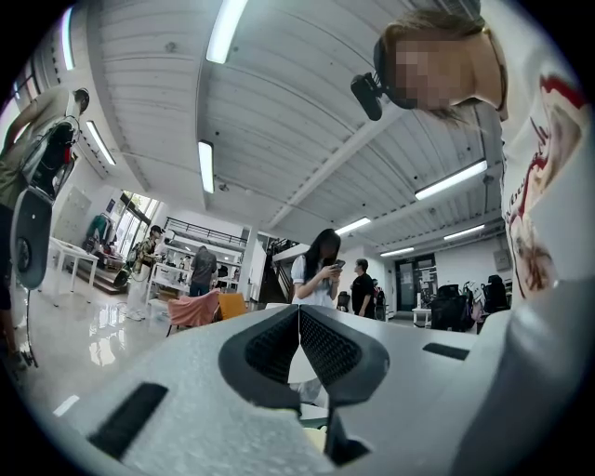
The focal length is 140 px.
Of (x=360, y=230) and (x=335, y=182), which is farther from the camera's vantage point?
(x=360, y=230)

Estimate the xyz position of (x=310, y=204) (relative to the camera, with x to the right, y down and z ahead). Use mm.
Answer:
(326, -736, 3126)

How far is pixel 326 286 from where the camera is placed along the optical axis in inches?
42.07

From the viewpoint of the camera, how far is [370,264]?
4750 mm

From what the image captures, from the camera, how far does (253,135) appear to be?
66.23 inches

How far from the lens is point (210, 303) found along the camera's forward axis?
5.533 ft

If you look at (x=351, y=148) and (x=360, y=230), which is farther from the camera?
(x=360, y=230)

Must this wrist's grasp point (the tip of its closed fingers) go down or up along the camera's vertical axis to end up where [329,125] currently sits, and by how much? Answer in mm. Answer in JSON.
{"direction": "up", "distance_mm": 1453}

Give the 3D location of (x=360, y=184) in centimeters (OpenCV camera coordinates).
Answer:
(115.9, -94.6, 233.8)

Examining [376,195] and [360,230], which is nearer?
[376,195]

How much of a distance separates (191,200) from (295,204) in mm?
2953

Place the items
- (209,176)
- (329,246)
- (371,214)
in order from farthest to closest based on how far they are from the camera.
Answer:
(371,214), (209,176), (329,246)

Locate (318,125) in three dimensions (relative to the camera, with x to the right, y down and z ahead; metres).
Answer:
(0.274, -1.407, 1.481)

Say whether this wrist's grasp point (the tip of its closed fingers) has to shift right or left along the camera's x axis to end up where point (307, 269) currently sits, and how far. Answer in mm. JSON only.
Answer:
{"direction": "right", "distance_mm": 76}

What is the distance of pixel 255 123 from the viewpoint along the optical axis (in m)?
1.511

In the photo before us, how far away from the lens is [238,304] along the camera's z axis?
170.6 centimetres

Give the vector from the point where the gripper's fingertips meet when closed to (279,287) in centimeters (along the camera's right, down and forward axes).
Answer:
(-80.9, 233.7, 611.7)

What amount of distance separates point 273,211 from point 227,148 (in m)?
1.969

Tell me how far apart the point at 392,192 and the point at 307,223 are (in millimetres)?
2353

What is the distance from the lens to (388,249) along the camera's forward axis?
15.463ft

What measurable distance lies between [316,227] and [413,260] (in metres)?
4.844

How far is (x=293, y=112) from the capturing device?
1366mm

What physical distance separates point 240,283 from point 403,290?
6.502 metres

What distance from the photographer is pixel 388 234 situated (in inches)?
157.67

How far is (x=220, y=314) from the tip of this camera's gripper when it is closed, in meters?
1.950

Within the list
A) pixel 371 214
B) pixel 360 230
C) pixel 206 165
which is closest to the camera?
pixel 206 165

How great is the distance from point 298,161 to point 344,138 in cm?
78.7
